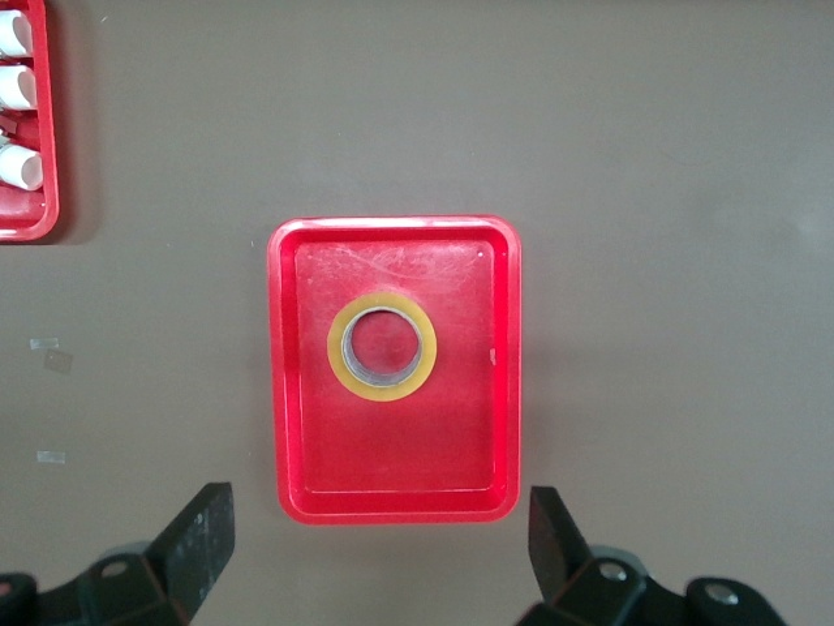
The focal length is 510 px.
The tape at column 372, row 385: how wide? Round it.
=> around 11 centimetres
